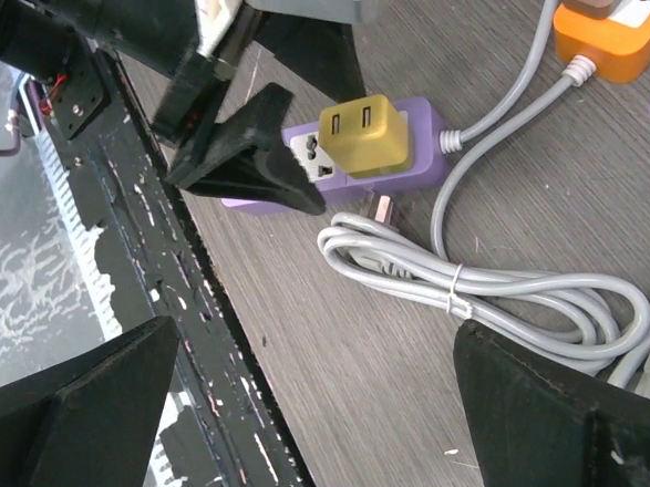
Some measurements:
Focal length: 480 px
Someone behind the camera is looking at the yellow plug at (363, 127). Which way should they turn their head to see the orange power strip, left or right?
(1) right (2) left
1
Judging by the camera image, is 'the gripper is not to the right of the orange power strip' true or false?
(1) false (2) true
2
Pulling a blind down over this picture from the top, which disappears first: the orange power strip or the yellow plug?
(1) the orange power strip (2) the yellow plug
1
